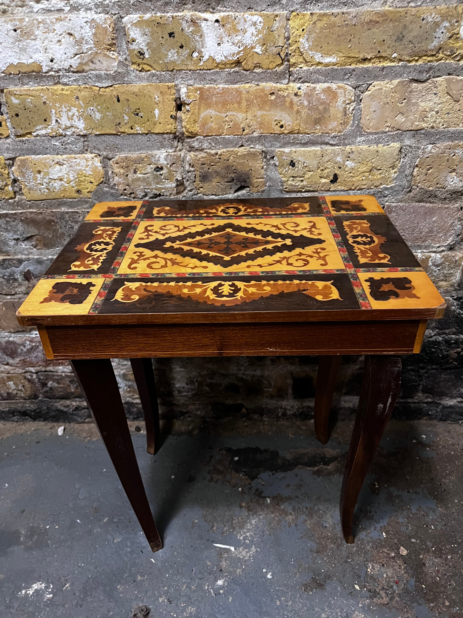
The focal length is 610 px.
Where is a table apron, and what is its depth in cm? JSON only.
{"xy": [236, 338], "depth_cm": 59.0}
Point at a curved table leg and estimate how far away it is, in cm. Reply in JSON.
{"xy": [116, 436], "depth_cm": 66.9}
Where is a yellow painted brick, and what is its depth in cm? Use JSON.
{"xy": [266, 109], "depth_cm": 73.6}
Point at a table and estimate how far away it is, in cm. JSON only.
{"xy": [236, 306], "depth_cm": 57.4}
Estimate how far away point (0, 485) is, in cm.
86.9
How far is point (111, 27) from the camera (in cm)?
69.5
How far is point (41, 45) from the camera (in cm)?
70.3
